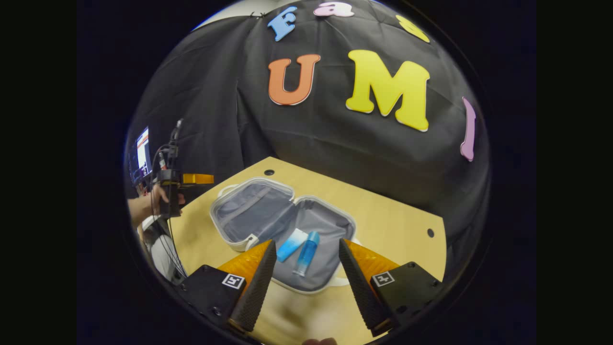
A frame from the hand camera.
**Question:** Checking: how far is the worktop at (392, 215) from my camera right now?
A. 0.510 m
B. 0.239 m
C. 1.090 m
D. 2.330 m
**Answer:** A

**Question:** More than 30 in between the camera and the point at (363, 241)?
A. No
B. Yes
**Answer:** A

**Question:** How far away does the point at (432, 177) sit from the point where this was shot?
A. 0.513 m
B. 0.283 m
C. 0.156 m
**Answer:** A

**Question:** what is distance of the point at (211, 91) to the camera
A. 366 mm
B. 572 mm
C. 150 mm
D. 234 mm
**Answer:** B

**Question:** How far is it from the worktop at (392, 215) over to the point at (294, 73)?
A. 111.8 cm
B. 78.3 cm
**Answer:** B

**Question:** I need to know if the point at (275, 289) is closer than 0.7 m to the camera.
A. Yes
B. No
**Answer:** A

